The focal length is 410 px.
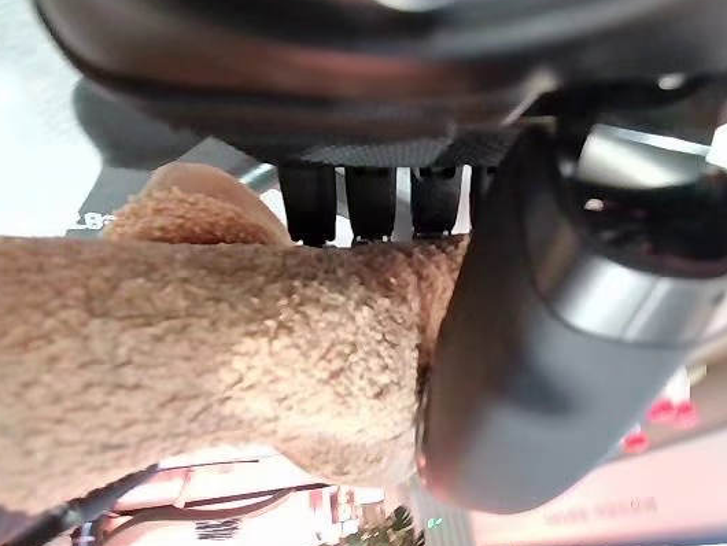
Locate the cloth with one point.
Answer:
[184, 338]

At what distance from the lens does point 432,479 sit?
101 millimetres

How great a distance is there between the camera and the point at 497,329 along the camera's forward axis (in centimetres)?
7.2

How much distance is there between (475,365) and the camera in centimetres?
7.9

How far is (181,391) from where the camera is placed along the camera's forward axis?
0.09 metres

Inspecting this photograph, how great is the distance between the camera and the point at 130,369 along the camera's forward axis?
85mm

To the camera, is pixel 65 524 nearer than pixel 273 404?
No

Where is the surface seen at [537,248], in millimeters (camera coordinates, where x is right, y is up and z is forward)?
(26, 4, 60)

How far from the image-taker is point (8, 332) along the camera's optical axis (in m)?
0.08

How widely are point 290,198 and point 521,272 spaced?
0.07 meters

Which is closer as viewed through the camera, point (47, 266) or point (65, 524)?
point (47, 266)

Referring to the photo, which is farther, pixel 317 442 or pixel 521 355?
pixel 317 442

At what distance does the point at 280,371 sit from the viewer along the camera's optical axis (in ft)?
0.29

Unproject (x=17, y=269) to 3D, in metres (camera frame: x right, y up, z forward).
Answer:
(-0.063, 0.001, 0.084)

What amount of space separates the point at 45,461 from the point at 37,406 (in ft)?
0.04

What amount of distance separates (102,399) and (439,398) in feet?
0.21

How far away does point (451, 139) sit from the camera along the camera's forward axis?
0.07 m
